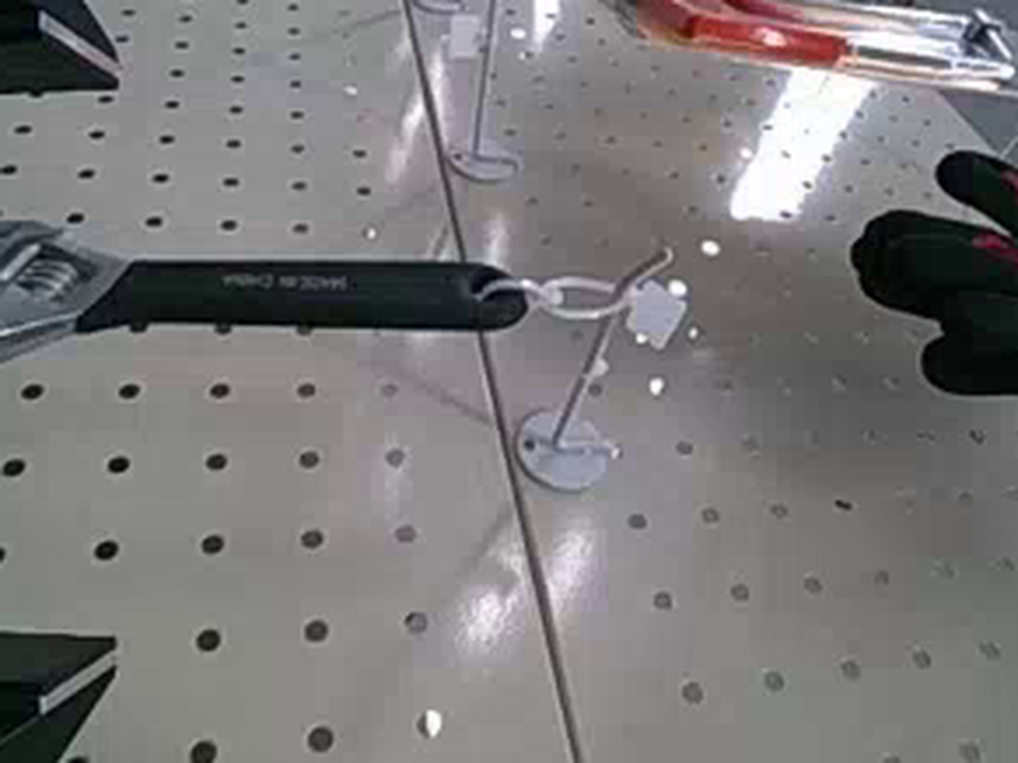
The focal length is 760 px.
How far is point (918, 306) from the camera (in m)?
0.241
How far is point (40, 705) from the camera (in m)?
0.105
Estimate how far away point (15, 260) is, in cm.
16.6
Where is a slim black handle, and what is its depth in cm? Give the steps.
Location: (320, 295)
Edge pixels: (103, 297), (522, 297)
Apparent span = 522 - 103 = 419 px
Physical span ~ 9.9 cm
Depth = focal length * physical span / apparent span = 760 * 9.9 / 419 = 18.0 cm
